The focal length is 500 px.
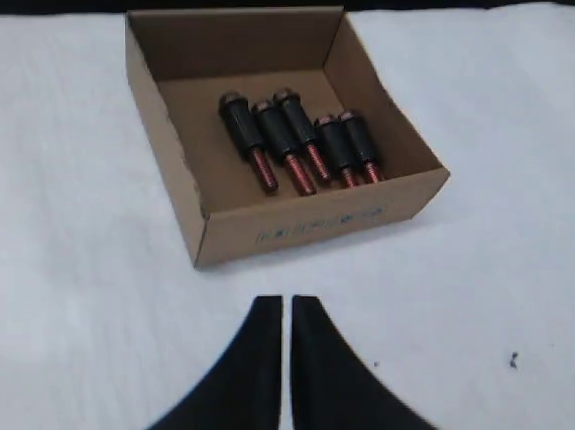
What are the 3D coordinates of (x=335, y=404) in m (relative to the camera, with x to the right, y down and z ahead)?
(0.007, 0.027, 0.073)

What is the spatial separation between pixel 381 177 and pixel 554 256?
159 millimetres

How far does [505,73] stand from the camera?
0.508 metres

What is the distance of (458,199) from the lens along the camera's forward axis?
1.323 feet

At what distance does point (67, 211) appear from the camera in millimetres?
306

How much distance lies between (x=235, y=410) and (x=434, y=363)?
28.7cm

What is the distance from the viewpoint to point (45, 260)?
28.7 cm

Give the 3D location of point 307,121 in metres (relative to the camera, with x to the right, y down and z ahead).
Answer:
(0.014, -0.068, 0.360)

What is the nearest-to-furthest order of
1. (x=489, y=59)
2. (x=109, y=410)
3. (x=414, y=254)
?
1. (x=109, y=410)
2. (x=414, y=254)
3. (x=489, y=59)

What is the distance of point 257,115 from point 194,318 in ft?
0.502

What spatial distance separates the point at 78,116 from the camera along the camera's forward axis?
1.141 feet

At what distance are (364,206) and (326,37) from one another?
15.5 cm

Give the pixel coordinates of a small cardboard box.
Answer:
(301, 227)

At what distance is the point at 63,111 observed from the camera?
1.139 ft

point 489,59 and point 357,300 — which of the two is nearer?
point 357,300

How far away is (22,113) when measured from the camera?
338 millimetres

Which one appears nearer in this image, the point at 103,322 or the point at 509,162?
the point at 103,322

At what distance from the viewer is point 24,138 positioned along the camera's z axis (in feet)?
1.076
